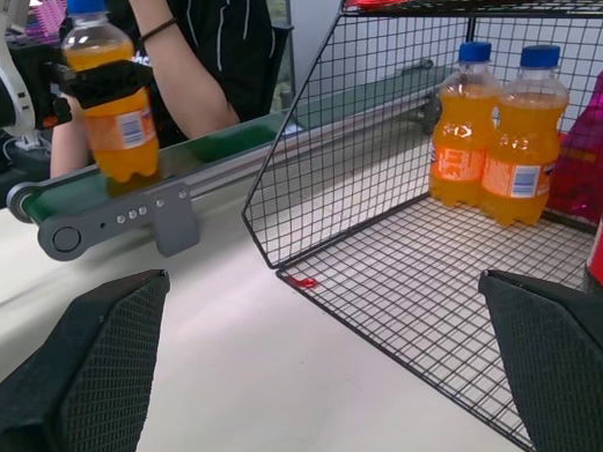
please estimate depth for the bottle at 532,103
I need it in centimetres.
38.5 centimetres
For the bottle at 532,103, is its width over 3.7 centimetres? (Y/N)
Y
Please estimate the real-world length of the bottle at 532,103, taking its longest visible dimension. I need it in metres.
0.158 metres
